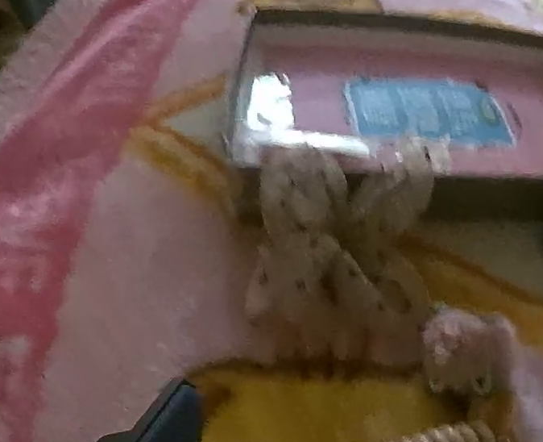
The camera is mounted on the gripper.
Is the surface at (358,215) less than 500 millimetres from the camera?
Yes

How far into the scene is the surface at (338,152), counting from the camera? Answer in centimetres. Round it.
The camera is 29 centimetres from the surface at (338,152).

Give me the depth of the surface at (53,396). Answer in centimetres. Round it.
20 centimetres.

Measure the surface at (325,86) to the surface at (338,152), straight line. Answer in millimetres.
Best guess: 114 millimetres.

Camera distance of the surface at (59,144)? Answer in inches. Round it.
Estimated at 13 inches.

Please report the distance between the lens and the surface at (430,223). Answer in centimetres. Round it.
I'd estimate 27 centimetres.

